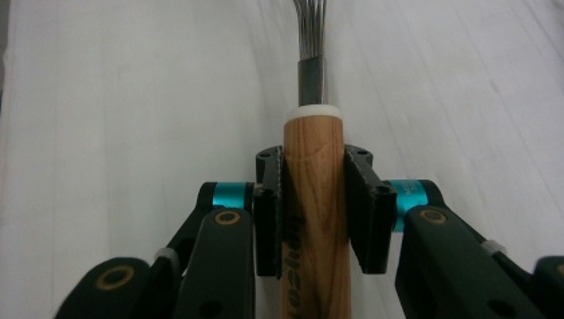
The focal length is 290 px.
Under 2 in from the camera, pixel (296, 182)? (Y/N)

N

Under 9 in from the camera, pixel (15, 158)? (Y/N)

Y

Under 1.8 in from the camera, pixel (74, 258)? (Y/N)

N

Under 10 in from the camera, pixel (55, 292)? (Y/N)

Y

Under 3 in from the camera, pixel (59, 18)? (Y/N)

N

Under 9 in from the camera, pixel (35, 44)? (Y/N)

Y

